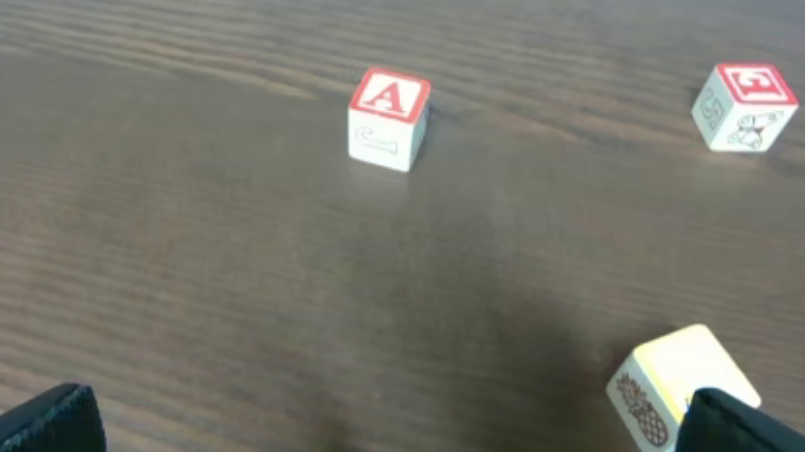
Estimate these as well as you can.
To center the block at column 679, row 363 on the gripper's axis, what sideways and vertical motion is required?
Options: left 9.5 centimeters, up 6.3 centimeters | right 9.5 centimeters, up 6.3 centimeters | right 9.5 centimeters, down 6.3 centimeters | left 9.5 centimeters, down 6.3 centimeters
right 9.5 centimeters, down 6.3 centimeters
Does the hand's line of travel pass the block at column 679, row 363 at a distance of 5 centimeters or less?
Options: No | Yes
No
